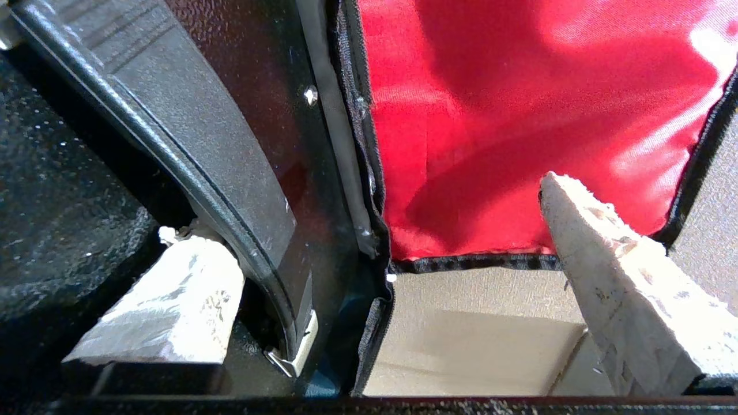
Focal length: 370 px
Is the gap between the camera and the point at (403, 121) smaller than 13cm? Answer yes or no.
no

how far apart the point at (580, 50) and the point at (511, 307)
Approximately 25.8cm.

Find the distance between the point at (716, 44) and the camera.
Its depth is about 16.9cm.

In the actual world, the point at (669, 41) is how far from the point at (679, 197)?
Close to 10.2cm.

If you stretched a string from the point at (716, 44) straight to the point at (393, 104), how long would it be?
That's roughly 15.3cm.

